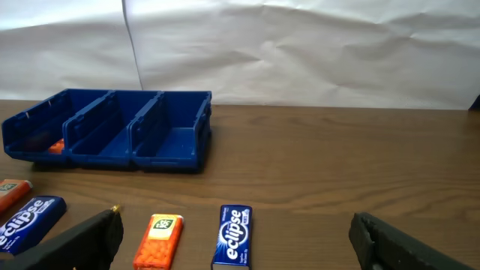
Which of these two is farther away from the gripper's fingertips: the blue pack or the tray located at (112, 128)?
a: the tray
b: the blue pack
a
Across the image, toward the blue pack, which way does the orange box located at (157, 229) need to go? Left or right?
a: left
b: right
b
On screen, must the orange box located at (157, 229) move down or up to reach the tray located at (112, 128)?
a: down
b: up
b
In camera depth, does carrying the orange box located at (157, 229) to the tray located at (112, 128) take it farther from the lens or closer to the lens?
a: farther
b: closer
a
